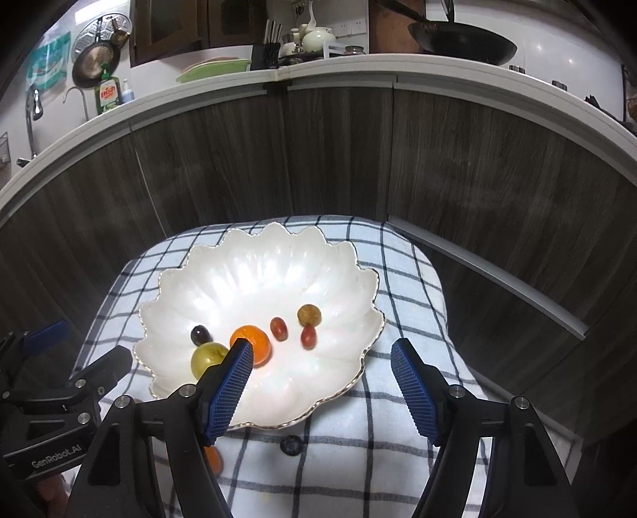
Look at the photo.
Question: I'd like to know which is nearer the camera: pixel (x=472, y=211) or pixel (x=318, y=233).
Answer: Pixel (x=318, y=233).

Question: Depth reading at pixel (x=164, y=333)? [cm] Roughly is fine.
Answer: Approximately 25 cm.

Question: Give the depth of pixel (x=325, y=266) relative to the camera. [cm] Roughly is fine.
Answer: Approximately 32 cm.

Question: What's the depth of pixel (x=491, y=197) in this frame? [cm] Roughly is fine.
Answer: Approximately 36 cm.

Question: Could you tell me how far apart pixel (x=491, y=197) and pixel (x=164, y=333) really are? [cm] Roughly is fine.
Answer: Approximately 57 cm.

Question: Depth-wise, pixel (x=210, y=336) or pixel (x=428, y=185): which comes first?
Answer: Pixel (x=210, y=336).

